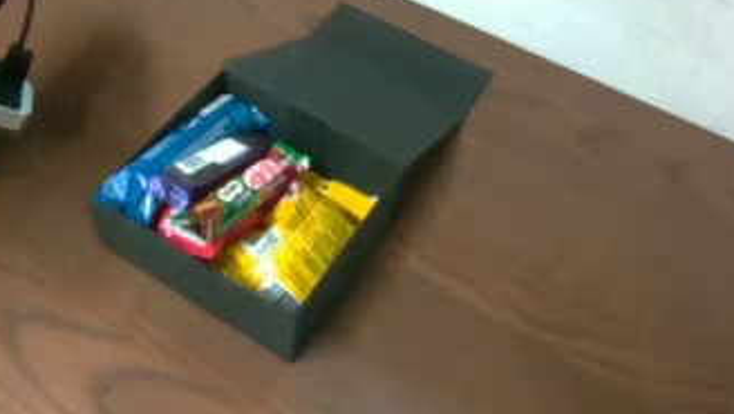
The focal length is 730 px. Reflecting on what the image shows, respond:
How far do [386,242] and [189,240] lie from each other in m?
0.198

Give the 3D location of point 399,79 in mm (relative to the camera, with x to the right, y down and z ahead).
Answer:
(33, -135, 773)

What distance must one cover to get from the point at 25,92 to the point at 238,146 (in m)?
0.194

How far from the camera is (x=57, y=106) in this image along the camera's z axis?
0.711m

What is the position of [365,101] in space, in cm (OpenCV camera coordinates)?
(-0.2, -9.9, 68.6)

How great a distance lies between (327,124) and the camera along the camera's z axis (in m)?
0.637

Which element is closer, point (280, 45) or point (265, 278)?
point (265, 278)

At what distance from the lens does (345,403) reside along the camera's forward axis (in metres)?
0.579

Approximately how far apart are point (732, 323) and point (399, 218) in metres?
0.318

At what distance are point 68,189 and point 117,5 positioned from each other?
0.263 metres

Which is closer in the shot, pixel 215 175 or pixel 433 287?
pixel 215 175

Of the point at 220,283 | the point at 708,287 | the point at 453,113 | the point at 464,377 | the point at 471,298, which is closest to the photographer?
the point at 220,283

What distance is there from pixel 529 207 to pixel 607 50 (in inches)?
9.12

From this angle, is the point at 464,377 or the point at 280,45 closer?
the point at 464,377

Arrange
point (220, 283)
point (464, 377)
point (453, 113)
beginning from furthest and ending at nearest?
point (453, 113) > point (464, 377) > point (220, 283)

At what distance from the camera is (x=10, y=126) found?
62.2 centimetres

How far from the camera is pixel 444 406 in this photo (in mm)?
591

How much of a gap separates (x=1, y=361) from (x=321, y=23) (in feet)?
1.634

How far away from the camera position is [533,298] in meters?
0.663

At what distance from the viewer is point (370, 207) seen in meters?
0.666

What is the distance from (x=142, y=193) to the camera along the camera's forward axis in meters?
0.563

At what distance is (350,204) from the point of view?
66.2cm

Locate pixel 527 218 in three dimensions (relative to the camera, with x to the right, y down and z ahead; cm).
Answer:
(15.4, 1.1, 71.6)
